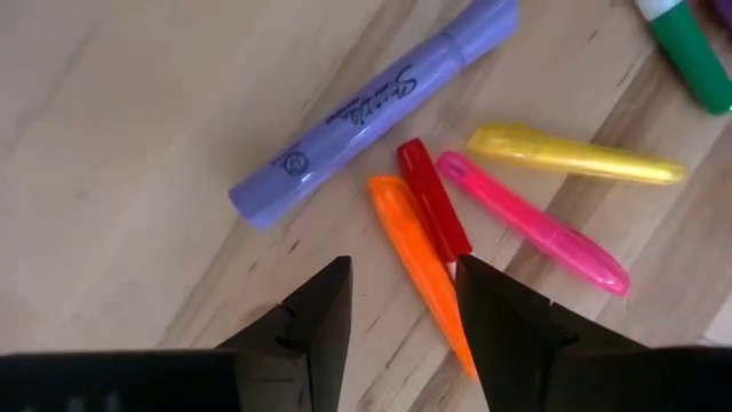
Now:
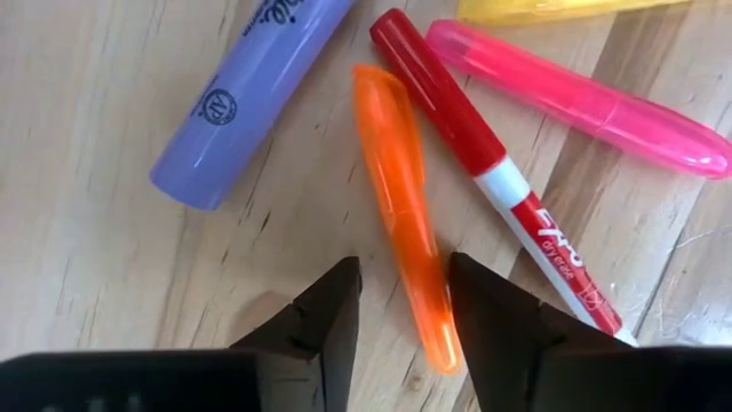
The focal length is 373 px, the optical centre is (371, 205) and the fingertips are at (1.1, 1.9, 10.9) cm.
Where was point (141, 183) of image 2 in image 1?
[216, 194]
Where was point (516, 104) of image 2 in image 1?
[491, 215]
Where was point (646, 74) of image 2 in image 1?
[581, 216]
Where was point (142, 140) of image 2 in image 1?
[227, 164]
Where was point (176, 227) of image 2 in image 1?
[226, 233]
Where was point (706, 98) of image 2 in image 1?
[616, 243]
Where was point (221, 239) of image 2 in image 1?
[255, 251]
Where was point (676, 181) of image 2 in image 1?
[590, 291]
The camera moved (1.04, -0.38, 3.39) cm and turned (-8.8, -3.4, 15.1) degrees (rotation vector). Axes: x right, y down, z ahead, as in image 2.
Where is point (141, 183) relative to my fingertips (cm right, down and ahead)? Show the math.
Same point in image 1: (216, 194)
Lens distortion: small
With the camera's turn undone = (216, 194) rotated by (8.8, 3.4, -15.1) degrees = (235, 175)
Parallax in x = 235 − 141 = 94 px
Pixels from centre = 235 − 371 = -136 px
Depth = (focal length × move right − pixels from centre × move ahead) / parallax = (373 × 1.04 − (-136) × 3.39) / 94 = (387.92 − (-461.04)) / 94 = 848.96 / 94 = 9.0 cm
Right of the camera = (x − centre x) × depth / focal length = (141 − 371) × 9.0 / 373 = -5.5 cm
Down from the camera = (y − centre y) × depth / focal length = (183 − 205) × 9.0 / 373 = -0.5 cm
From the fingertips = (right, down, depth) − fingertips = (-5.5, -0.5, 9.0) − (1.1, 1.9, 10.9) = (-6.6, -2.4, -1.9) cm
Between the fingers? no
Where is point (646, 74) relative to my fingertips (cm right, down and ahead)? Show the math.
Same point in image 1: (581, 216)
Lens distortion: small
With the camera's turn undone = (581, 216) rotated by (8.8, 3.4, -15.1) degrees = (603, 97)
Parallax in x = 603 − 646 = -43 px
Pixels from centre = 603 − 371 = 232 px
Depth = (focal length × move right − pixels from centre × move ahead) / parallax = (373 × 1.04 − 232 × 3.39) / (-43) = (387.92 − 786.48) / (-43) = -398.56 / (-43) = 9.3 cm
Right of the camera = (x − centre x) × depth / focal length = (646 − 371) × 9.3 / 373 = 6.9 cm
Down from the camera = (y − centre y) × depth / focal length = (74 − 205) × 9.3 / 373 = -3.3 cm
From the fingertips = (right, down, depth) − fingertips = (6.9, -3.3, 9.3) − (1.1, 1.9, 10.9) = (5.8, -5.2, -1.6) cm
Between the fingers? no
